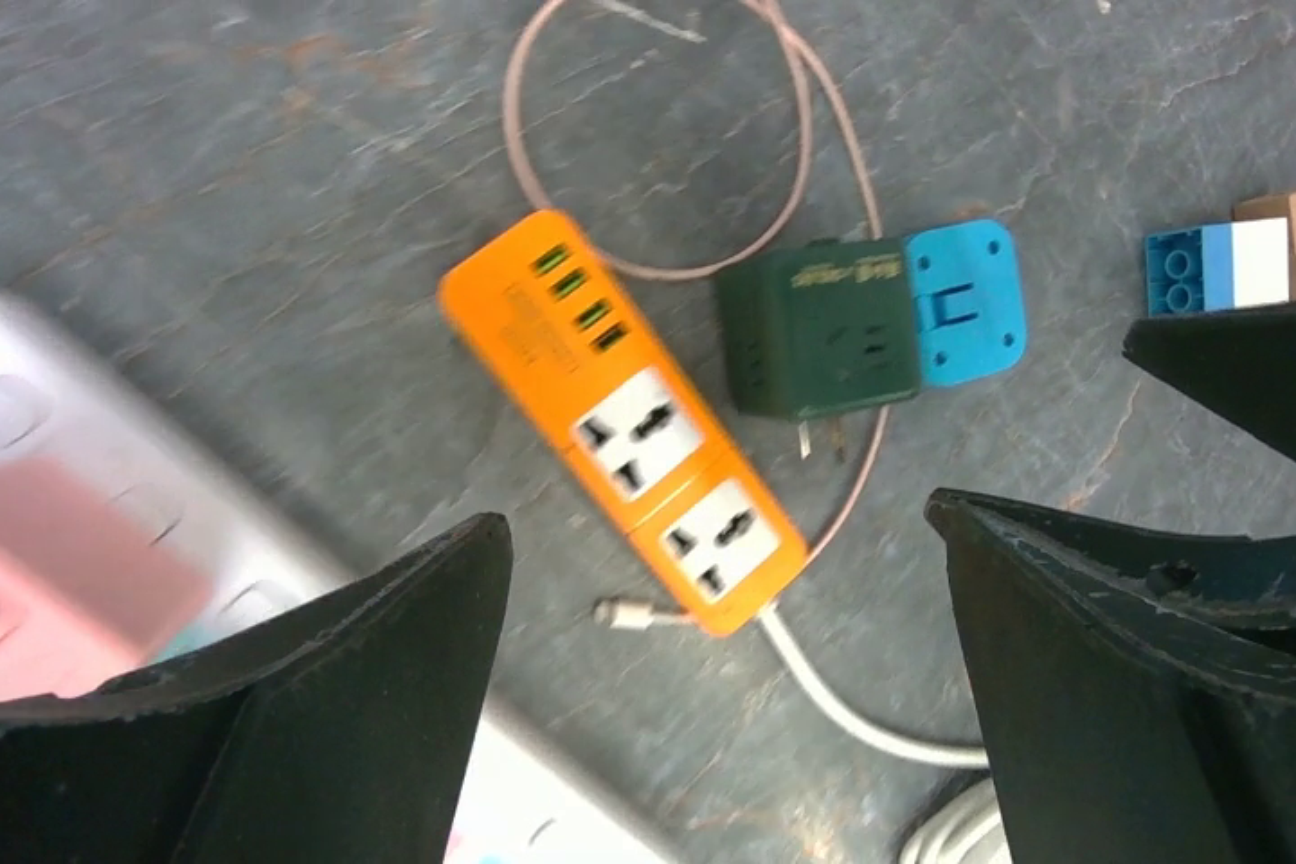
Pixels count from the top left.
<question>If a robot asked for the leftmost of the white power strip @ (47,404) and the orange USB charger @ (540,310) picked the white power strip @ (47,404), did it make a mistake?</question>
<answer>no</answer>
<question>If a sheet slid horizontally across the camera's lens and covered the orange USB charger @ (540,310) before the white power strip @ (47,404), which side did it come in from, left or right?</question>
<answer>right</answer>
